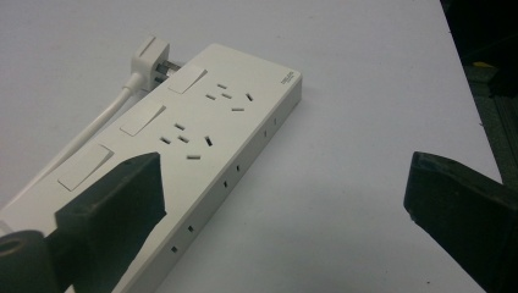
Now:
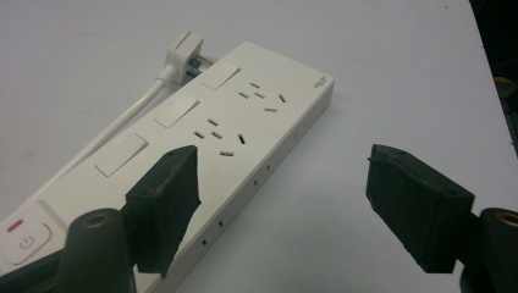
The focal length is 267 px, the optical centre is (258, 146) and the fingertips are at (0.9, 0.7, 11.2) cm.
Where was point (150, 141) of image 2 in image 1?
[115, 150]
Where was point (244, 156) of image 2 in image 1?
[211, 159]
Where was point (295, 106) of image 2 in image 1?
[262, 104]
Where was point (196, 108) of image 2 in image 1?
[162, 113]
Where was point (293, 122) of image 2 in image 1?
[261, 120]
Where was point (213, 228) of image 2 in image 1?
[181, 235]
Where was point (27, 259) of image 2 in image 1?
out of view
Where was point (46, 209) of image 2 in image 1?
[4, 229]
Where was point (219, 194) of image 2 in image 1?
[185, 201]
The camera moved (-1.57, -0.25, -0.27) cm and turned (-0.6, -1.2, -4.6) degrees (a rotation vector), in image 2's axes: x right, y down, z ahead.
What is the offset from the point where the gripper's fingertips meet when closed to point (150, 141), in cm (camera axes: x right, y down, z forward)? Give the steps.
Match in image 1: (115, 150)
Lens distortion: small
Corrected for the turn = (115, 150) rotated by (0.6, 1.2, 4.6) degrees = (122, 136)
Shift in x = 122 - 150 = -28 px
Pixels from centre = 122 - 258 = -136 px
Depth = (focal length · move right - pixels from centre · move ahead) / shift = (267 · (-1.57) - (-136) · (-0.27)) / (-28) = (-419.19 - 36.72) / (-28) = -455.91 / (-28) = 16.3 cm
Right of the camera = (x - centre x) · depth / focal length = (150 - 258) · 16.3 / 267 = -6.6 cm
Down from the camera = (y - centre y) · depth / focal length = (141 - 146) · 16.3 / 267 = -0.3 cm
From the fingertips = (right, down, depth) - fingertips = (-6.6, -0.3, 16.3) - (0.9, 0.7, 11.2) = (-7.5, -1.0, 5.1) cm
Would closing now pinch that exact spot? no
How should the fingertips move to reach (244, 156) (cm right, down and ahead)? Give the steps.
Match in image 1: (211, 159)
Lens distortion: small
Corrected for the turn = (211, 159) rotated by (0.6, 1.2, 4.6) degrees = (216, 153)
Shift in x = 216 - 244 = -28 px
Pixels from centre = 216 - 258 = -42 px
Depth = (focal length · move right - pixels from centre · move ahead) / shift = (267 · (-1.57) - (-42) · (-0.27)) / (-28) = (-419.19 - 11.34) / (-28) = -430.53 / (-28) = 15.4 cm
Right of the camera = (x - centre x) · depth / focal length = (244 - 258) · 15.4 / 267 = -0.8 cm
Down from the camera = (y - centre y) · depth / focal length = (156 - 146) · 15.4 / 267 = 0.6 cm
From the fingertips = (right, down, depth) - fingertips = (-0.8, 0.6, 15.4) - (0.9, 0.7, 11.2) = (-1.7, -0.1, 4.2) cm
Would closing now pinch that exact spot? no
